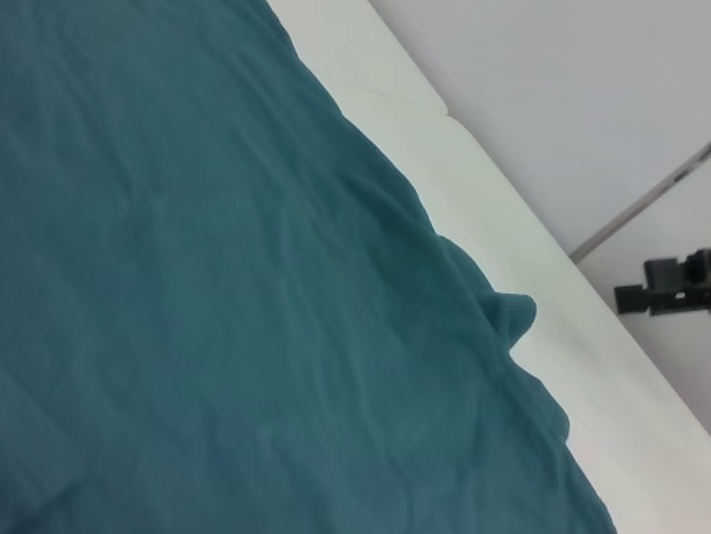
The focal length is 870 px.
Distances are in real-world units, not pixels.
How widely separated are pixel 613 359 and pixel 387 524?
1.408 feet

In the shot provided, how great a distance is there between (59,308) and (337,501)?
4.85 inches

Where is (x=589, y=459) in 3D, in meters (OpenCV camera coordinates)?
(0.142, 0.117, 0.538)

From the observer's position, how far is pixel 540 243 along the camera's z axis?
2.599ft

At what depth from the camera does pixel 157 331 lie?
0.320m

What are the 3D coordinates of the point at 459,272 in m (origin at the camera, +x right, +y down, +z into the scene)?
(0.065, 0.004, 0.547)

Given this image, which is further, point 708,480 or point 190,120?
point 708,480

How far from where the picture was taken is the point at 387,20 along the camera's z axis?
0.927 metres

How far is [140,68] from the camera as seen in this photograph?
445 mm

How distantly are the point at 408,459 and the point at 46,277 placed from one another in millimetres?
173

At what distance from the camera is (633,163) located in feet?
2.647

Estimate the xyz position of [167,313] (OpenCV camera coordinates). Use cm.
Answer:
(-7.1, 1.7, 33.2)

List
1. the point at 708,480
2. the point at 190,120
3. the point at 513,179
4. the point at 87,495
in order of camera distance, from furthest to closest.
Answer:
the point at 513,179 > the point at 708,480 > the point at 190,120 > the point at 87,495

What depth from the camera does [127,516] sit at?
0.256 m

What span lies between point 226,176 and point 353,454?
158 millimetres

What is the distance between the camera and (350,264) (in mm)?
470

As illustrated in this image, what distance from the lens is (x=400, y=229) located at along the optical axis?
52.0 centimetres

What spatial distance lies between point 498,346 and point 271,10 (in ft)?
0.971

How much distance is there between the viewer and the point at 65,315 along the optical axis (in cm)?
29.2

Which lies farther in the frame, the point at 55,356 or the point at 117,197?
the point at 117,197

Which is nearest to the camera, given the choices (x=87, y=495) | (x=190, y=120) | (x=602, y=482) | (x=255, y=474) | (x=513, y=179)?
(x=87, y=495)

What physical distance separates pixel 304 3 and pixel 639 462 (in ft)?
1.483

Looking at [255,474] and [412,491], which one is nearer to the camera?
[255,474]
